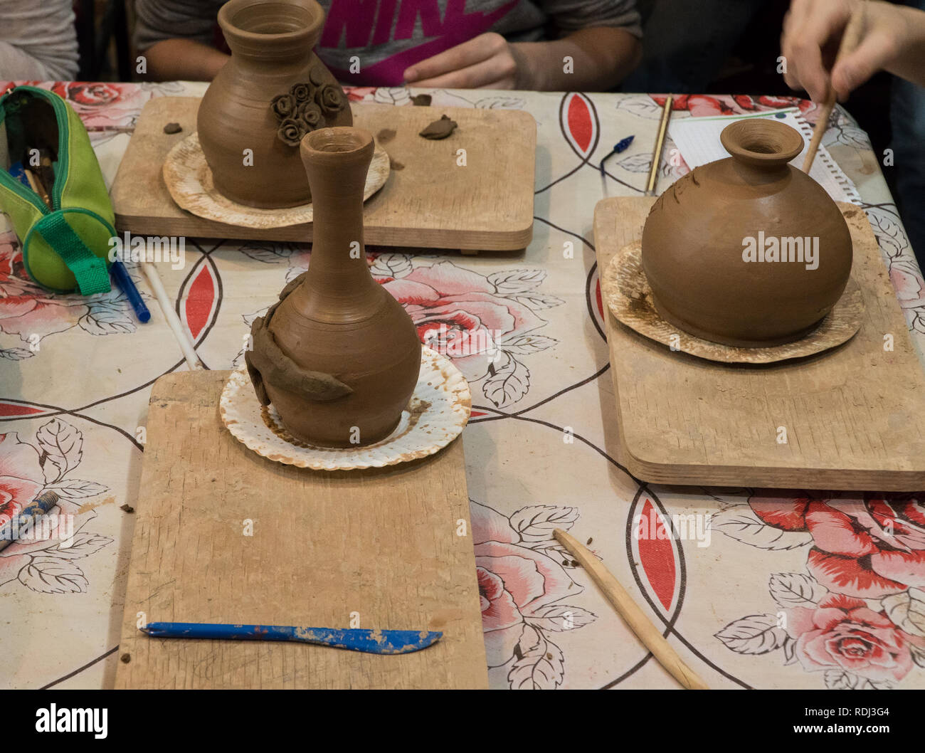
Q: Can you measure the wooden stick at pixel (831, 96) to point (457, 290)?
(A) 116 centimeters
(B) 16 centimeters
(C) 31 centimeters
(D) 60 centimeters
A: (C) 31 centimeters
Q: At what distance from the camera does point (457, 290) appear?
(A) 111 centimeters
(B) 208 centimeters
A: (A) 111 centimeters
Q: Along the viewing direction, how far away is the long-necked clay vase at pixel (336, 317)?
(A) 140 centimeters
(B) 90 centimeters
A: (B) 90 centimeters
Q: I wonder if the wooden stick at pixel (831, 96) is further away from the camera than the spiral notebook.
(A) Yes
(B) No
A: (B) No
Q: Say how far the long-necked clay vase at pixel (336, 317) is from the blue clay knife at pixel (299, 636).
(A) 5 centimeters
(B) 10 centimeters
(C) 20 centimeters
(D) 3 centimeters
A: (C) 20 centimeters
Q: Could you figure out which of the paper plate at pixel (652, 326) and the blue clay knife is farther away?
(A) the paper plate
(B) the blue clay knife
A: (A) the paper plate
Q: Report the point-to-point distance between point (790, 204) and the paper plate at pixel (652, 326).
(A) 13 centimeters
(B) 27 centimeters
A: (A) 13 centimeters
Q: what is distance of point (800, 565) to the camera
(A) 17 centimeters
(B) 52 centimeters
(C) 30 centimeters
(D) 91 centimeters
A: (D) 91 centimeters
